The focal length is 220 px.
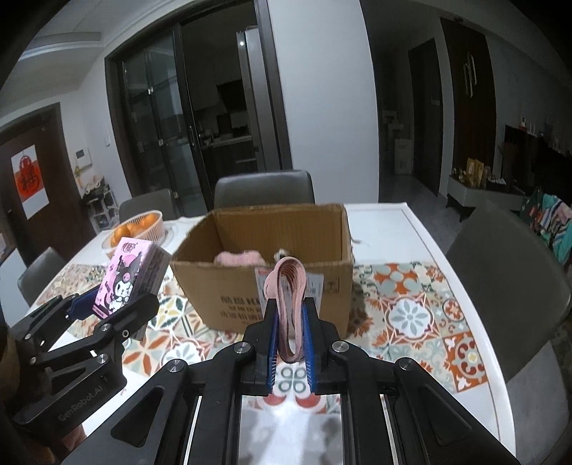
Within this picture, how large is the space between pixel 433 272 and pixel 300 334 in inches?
14.94

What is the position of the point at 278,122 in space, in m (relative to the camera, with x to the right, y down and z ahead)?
(-0.069, -0.793, 1.250)

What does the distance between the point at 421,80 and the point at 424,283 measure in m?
3.204

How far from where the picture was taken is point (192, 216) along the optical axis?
1.862 m

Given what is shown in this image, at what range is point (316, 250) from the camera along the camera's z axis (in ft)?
1.224

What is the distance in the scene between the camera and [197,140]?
1453 millimetres

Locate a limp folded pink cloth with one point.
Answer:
(287, 297)

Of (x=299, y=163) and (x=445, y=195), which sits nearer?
(x=299, y=163)

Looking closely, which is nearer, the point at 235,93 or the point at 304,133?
the point at 304,133

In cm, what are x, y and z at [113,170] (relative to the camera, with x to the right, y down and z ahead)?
(-168.1, -73.2, 152.4)

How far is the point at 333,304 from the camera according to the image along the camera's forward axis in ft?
0.801

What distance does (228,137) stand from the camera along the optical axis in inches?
130.94

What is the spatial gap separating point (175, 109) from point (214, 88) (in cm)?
207.1

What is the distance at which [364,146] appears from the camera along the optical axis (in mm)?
1247

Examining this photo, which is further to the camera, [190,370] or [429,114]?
[429,114]

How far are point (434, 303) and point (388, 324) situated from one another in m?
0.100

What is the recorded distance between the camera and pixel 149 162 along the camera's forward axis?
5.238 feet

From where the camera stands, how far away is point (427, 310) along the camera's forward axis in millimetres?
303
